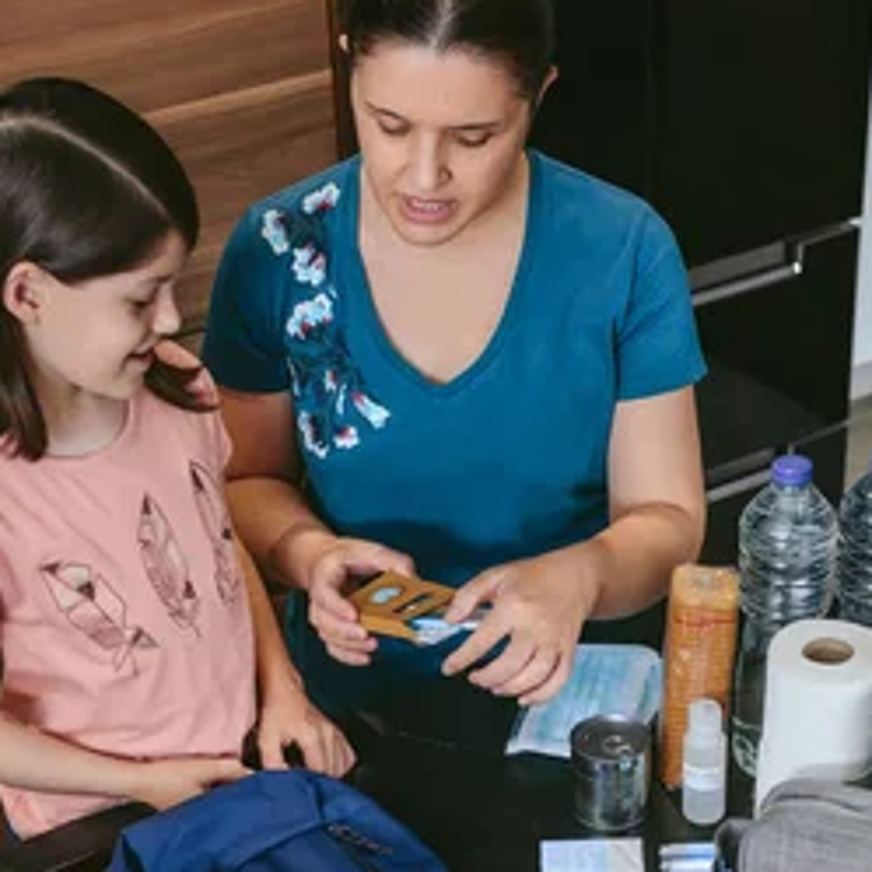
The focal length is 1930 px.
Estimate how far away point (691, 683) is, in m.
1.425
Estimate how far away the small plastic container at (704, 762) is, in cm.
140.2
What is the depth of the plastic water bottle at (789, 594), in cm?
157.8
